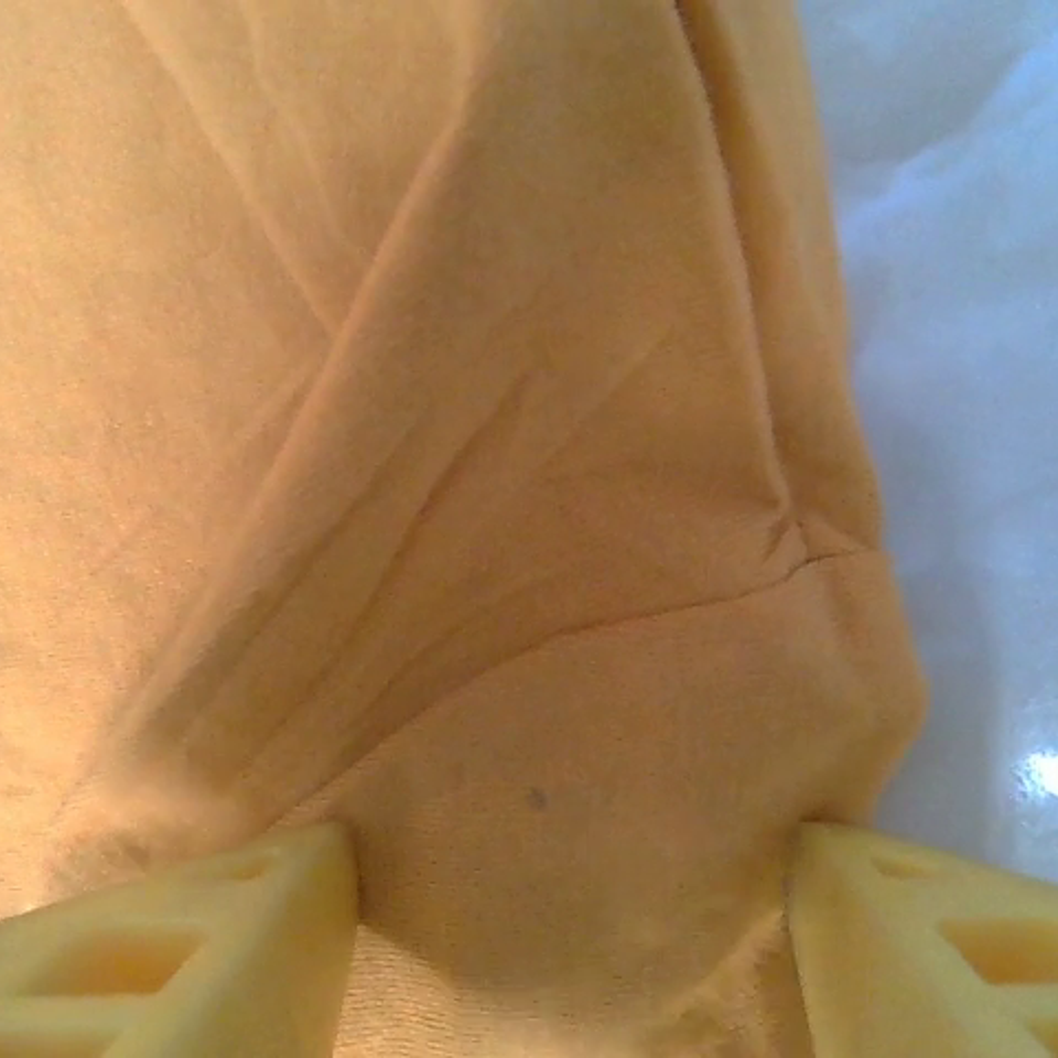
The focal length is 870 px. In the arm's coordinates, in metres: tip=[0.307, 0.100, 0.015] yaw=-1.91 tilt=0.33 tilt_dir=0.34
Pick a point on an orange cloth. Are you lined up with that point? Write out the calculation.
Orange cloth: pixel (364, 446)
Where the gripper would land: (574, 865)
Gap right in the image: about -0.020 m
Gap up in the image: about 0.046 m
Image right, in the arm's axes = (cos(yaw), sin(yaw)) = (cos(-1.91), sin(-1.91)) = (-0.333, -0.943)
Image up, in the arm's axes = (-sin(yaw), cos(yaw)) = (0.943, -0.333)
Move = gap right * image right + gap up * image up = -0.020 * (-0.333, -0.943) + 0.046 * (0.943, -0.333) = (0.050, 0.004) m
Target = tip + move = (0.307, 0.100) + (0.050, 0.004) = (0.357, 0.104) m
Length of the move = sqrt(0.050^2 + 0.004^2) = 0.050 m
Lined up (within 0.02 m)? 0.050 >= 0.02, so no
